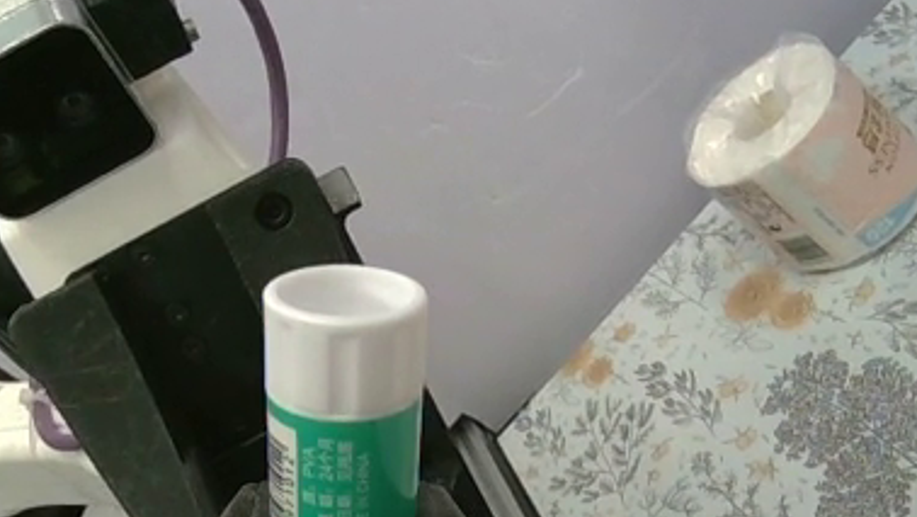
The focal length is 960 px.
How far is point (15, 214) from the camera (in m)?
0.216
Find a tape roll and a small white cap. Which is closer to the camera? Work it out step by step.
Tape roll: pixel (796, 149), depth: about 55.5 cm
Small white cap: pixel (343, 321), depth: about 10.4 cm
Depths: 10.4 < 55.5
Answer: small white cap
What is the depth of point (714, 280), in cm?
71.6
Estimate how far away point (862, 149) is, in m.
0.563
